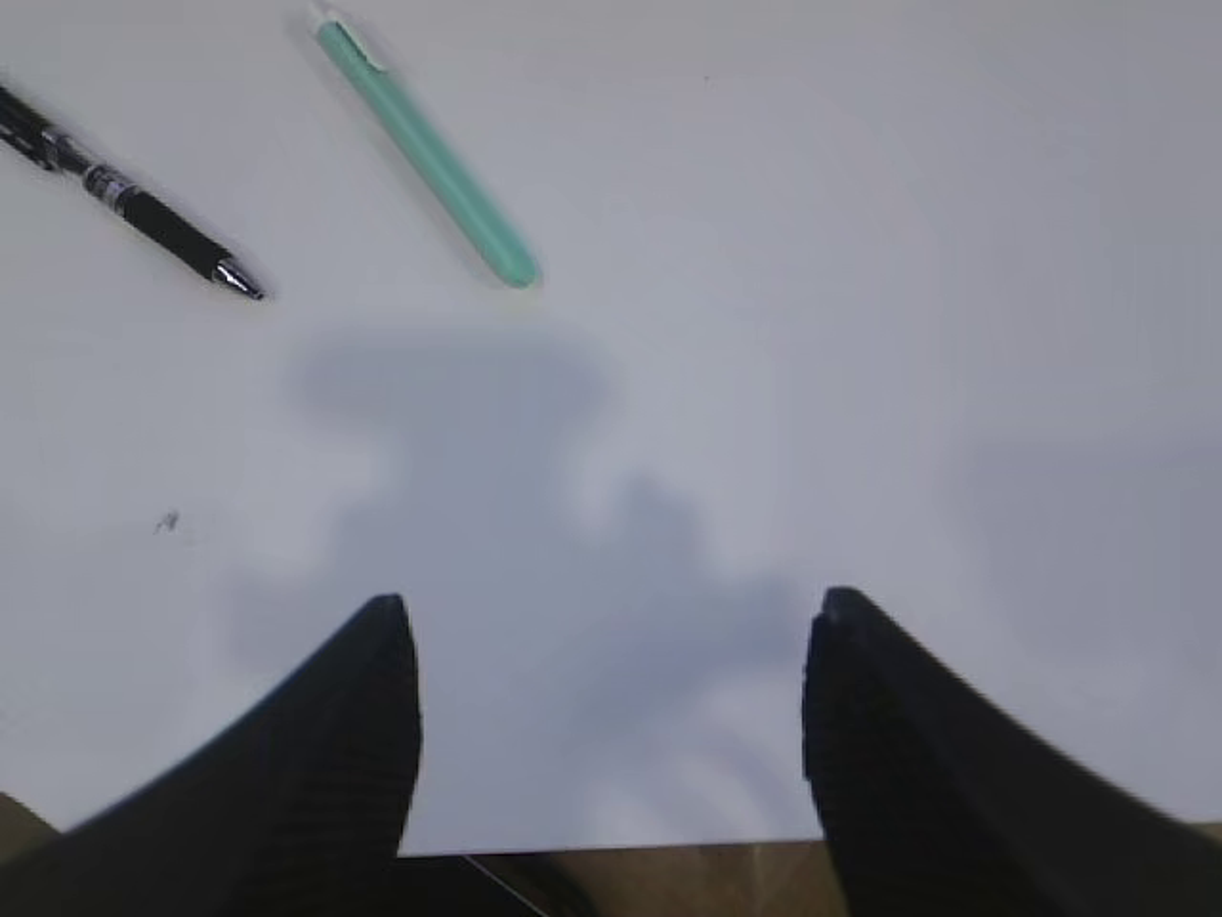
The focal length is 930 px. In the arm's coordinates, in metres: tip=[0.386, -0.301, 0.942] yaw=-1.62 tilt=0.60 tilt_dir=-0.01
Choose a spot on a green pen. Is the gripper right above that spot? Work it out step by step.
Green pen: at (424, 155)
Going straight down, the gripper lands at: (610, 600)
Offset right in the picture ≈ -0.060 m
Offset up in the picture ≈ 0.144 m
Picture right, in the arm's axes = (cos(yaw), sin(yaw)) = (cos(-1.62), sin(-1.62)) = (-0.049, -0.999)
Picture up, in the arm's axes = (-sin(yaw), cos(yaw)) = (0.999, -0.049)
Move = offset right × picture right + offset up × picture up = -0.060 × (-0.049, -0.999) + 0.144 × (0.999, -0.049) = (0.147, 0.053) m
New position = tip + move = (0.386, -0.301) + (0.147, 0.053) = (0.533, -0.248) m
Length of the move = √(0.147² + 0.053²) = 0.156 m
Lined up (within 0.02 m)? 0.156 ≥ 0.02, so no
